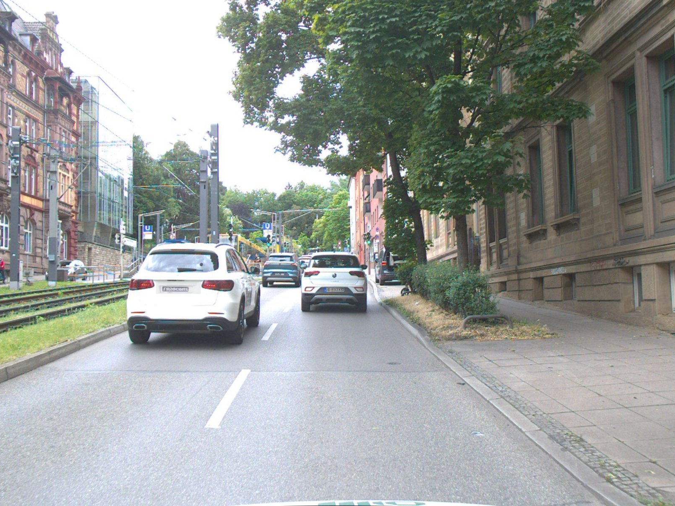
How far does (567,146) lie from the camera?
636 inches

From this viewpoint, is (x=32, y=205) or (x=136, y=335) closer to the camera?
(x=136, y=335)

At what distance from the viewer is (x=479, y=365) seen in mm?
9238

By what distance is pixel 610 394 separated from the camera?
6981mm

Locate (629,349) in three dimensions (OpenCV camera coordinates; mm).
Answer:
(4120, 1299, 9637)

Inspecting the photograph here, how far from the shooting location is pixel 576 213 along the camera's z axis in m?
14.8

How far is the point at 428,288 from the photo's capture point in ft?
54.6

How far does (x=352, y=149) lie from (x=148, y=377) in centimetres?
1586

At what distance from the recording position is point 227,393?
7.55 meters

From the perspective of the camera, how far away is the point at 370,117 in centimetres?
1609

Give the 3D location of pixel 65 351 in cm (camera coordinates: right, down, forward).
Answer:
(-395, 136, 988)

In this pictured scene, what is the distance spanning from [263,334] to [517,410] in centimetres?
686

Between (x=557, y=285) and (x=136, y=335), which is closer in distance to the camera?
(x=136, y=335)

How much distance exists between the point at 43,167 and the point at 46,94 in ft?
19.9

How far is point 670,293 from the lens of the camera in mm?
11312

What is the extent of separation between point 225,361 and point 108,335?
3302mm

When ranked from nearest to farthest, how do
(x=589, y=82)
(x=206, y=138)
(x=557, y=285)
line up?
(x=589, y=82) < (x=557, y=285) < (x=206, y=138)

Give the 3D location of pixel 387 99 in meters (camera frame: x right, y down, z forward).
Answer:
(1.06, -3.10, 14.41)

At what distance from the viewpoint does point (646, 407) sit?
6414 millimetres

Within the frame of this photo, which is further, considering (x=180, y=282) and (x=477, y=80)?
(x=477, y=80)

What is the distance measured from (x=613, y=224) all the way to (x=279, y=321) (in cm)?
719

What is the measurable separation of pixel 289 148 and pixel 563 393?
13.4 metres

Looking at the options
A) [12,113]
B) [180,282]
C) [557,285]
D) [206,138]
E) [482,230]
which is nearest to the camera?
[180,282]
